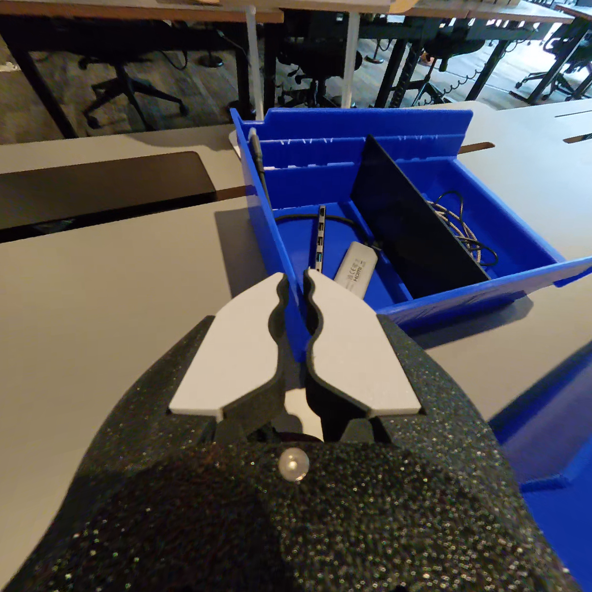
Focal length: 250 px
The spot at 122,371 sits 19.1 centimetres from the camera.
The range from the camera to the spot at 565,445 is 11.7 centimetres.
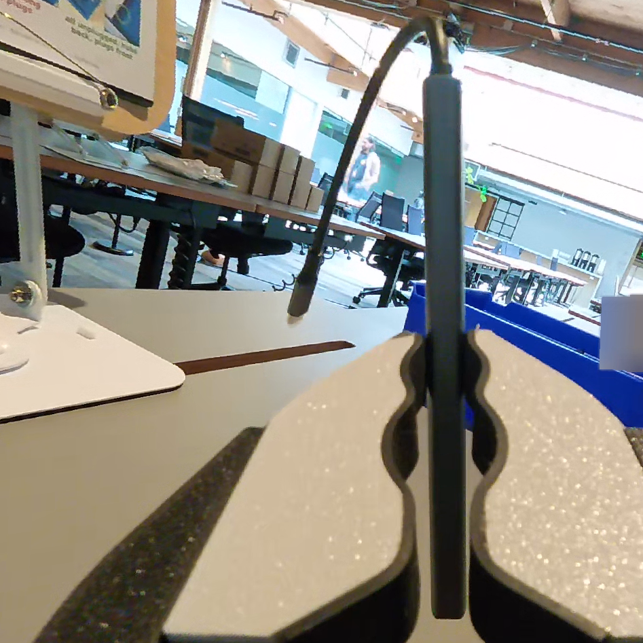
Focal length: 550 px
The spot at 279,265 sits 531.1 centimetres from the camera.
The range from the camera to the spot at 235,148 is 286.3 centimetres.
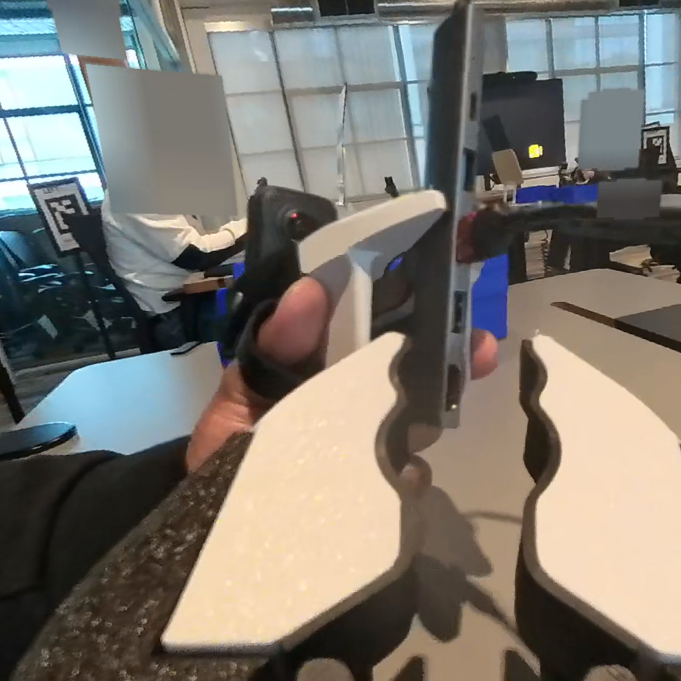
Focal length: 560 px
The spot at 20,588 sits 25.2 centimetres from the camera.
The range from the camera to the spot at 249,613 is 6.7 centimetres.
